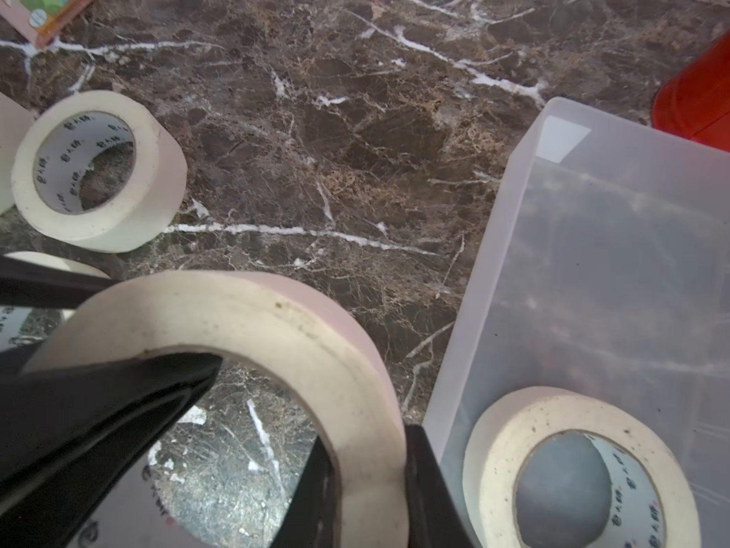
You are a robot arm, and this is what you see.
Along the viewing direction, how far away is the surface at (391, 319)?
231 millimetres
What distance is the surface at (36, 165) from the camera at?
228 millimetres
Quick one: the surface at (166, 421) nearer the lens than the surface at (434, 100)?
yes
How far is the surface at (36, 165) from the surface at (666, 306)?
479 millimetres
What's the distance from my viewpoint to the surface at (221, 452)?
216 millimetres
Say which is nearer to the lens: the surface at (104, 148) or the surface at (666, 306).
the surface at (666, 306)
